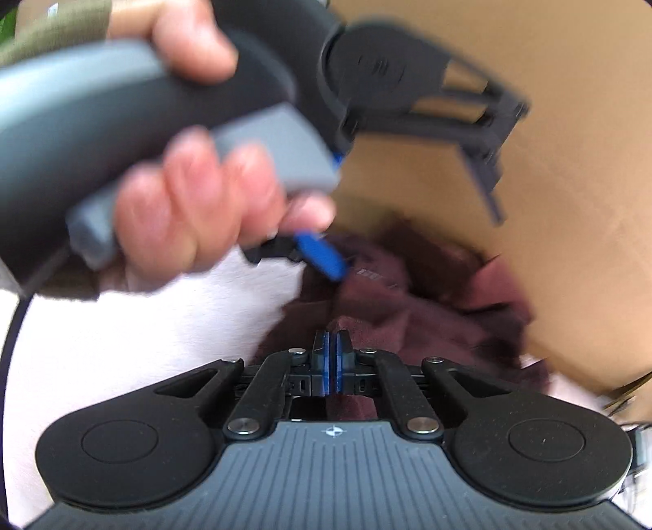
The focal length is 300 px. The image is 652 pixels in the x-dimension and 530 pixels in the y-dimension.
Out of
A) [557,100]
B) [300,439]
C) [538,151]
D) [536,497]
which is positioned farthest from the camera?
[538,151]

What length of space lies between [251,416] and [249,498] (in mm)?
23

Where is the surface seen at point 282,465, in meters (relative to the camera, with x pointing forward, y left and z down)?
(0.047, 0.009, 0.035)

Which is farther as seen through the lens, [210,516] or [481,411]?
[481,411]

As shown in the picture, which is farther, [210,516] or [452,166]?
[452,166]

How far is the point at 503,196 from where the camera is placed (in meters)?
0.23

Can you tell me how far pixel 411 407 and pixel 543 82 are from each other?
24.7cm

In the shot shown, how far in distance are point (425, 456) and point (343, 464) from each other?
16 mm

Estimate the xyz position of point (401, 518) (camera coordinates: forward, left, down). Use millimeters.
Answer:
(35, -10, 37)

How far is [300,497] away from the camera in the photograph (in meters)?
0.04

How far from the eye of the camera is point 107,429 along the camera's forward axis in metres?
0.05

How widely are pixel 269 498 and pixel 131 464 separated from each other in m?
0.03

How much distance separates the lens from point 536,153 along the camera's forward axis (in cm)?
20.0

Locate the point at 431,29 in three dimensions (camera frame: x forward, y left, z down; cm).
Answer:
(16.6, -7.4, -18.5)

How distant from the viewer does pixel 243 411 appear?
62 millimetres

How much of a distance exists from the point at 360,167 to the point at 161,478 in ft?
0.90

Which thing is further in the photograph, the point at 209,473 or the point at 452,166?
the point at 452,166

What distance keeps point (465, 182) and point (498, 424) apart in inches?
9.05

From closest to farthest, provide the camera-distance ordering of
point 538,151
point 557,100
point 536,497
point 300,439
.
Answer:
1. point 536,497
2. point 300,439
3. point 557,100
4. point 538,151

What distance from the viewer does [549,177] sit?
207mm

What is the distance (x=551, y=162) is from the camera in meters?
0.20

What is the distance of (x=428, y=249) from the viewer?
24.7 centimetres

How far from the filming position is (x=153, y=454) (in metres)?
0.04
